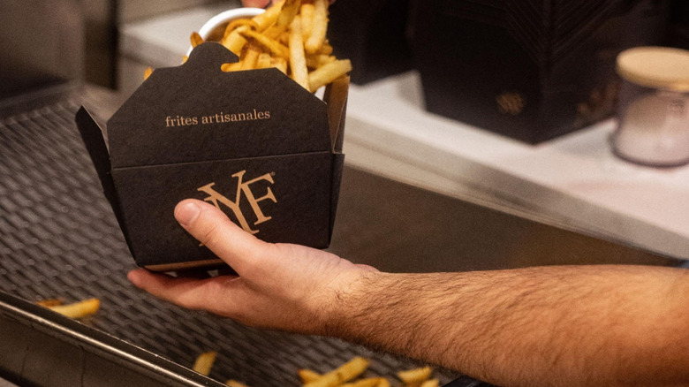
**Question:** Are the camera and the french fry near x=298, y=55 separated by more than 66 in?
**Answer:** no

**Question:** Where along the depth axis is the spot at x=176, y=330, counting from the camera (inches)?
**Answer:** 36 in

**Question:** What depth does the camera see the black takeout box near x=219, y=156 at (inches)?
**Answer:** 33 in

**Question:** How far from the camera would you say the spot at x=279, y=155 is (inches)?
**Answer:** 34 in

**Question:** Range to the spot at x=657, y=241 (inches)?
**Answer:** 47 in

